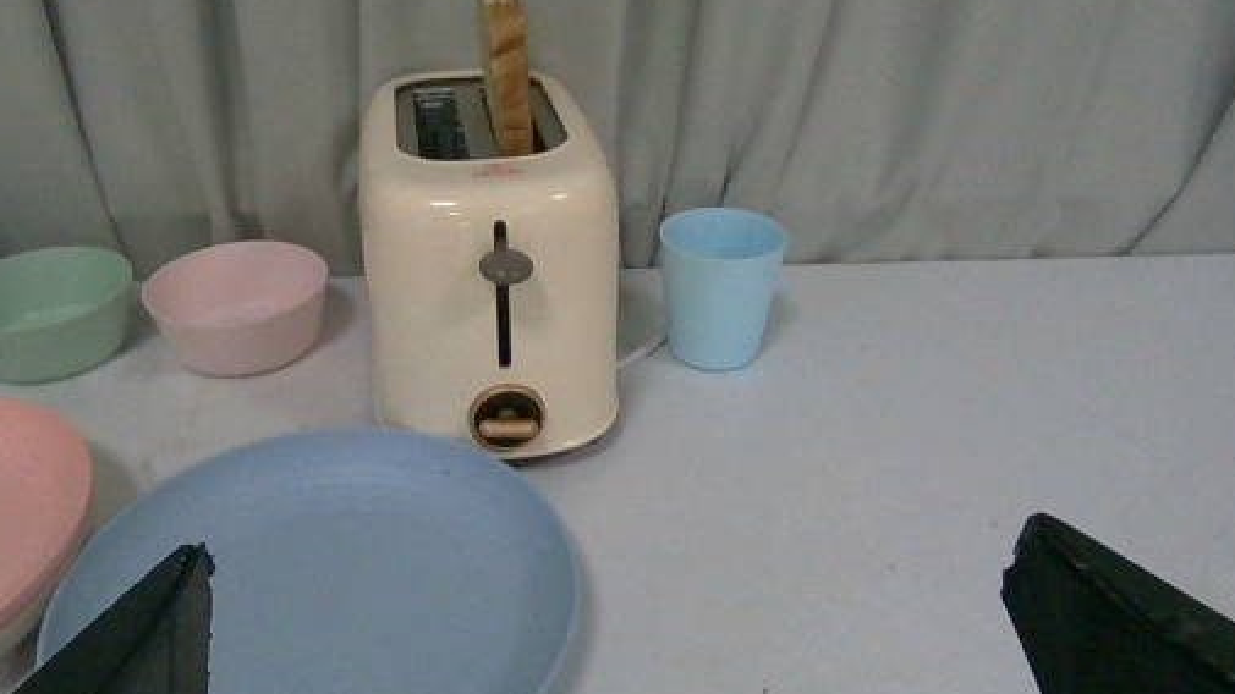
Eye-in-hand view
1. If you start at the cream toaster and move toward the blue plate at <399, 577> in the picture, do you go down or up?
down
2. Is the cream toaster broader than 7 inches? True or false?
false
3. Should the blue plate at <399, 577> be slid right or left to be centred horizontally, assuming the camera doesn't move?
right
